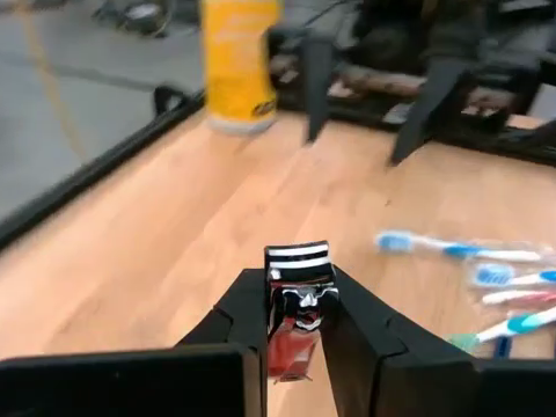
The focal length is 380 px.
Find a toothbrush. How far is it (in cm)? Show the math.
Position in the image: (394, 241)
Edges: (375, 239), (541, 255)
Size in pixels = sqrt((541 - 375)^2 + (255 - 239)^2) = 167 px
Physical size: about 16.9 cm
Depth = focal length * physical size / size in pixels = 380 * 16.9 / 167 = 38.5 cm
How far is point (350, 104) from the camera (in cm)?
62.2
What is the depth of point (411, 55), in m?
0.255
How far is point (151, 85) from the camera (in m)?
2.990
